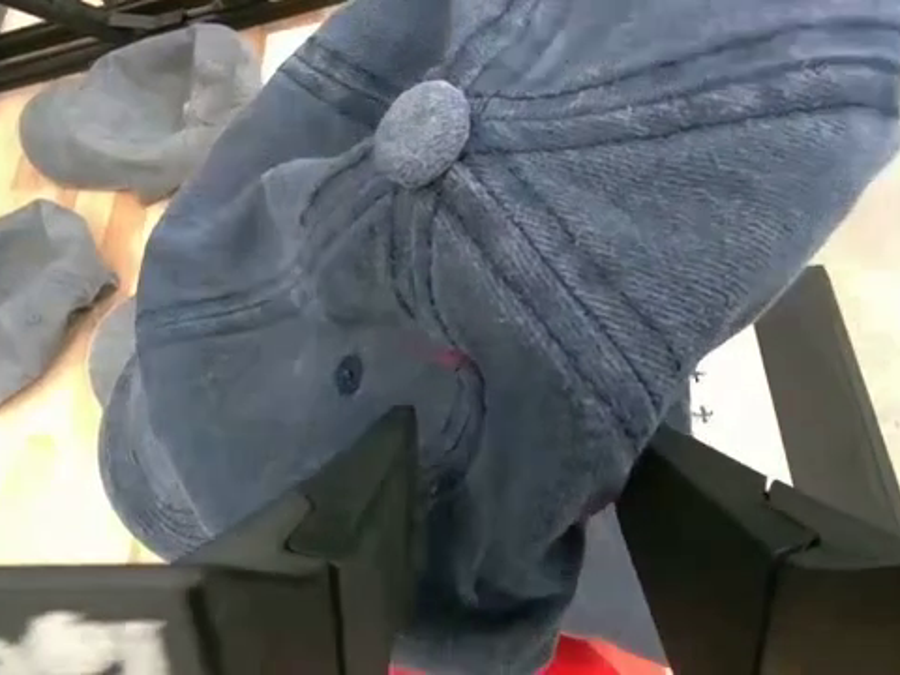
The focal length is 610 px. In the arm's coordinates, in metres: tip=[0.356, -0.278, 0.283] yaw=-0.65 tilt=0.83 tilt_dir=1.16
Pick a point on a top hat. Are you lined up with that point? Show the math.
Top hat: pixel (509, 244)
Spot straight below the gripper: (525, 441)
Offset right in the image ≈ 0.003 m
Offset up in the image ≈ 0.019 m
Image right, in the arm's axes = (cos(yaw), sin(yaw)) = (cos(-0.65), sin(-0.65)) = (0.796, -0.605)
Image up, in the arm's axes = (-sin(yaw), cos(yaw)) = (0.605, 0.796)
Move = offset right * image right + offset up * image up = 0.003 * (0.796, -0.605) + 0.019 * (0.605, 0.796) = (0.014, 0.013) m
New position = tip + move = (0.356, -0.278) + (0.014, 0.013) = (0.370, -0.265) m
Length of the move = sqrt(0.014^2 + 0.013^2) = 0.019 m
Lined up (within 0.02 m)? 0.019 < 0.02, so yes
